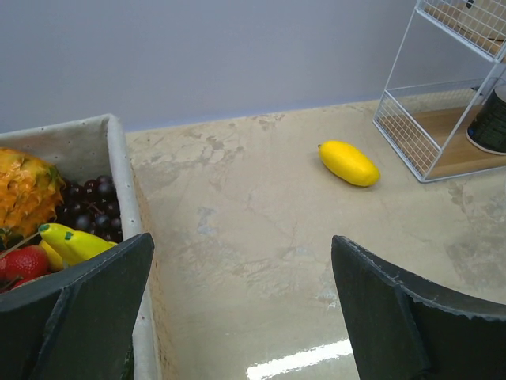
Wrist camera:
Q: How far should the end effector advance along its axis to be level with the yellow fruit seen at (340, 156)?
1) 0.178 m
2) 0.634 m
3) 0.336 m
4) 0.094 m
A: 3
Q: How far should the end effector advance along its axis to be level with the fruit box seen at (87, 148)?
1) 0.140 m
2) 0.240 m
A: 2
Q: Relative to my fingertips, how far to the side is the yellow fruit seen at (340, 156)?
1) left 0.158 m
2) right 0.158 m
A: 2
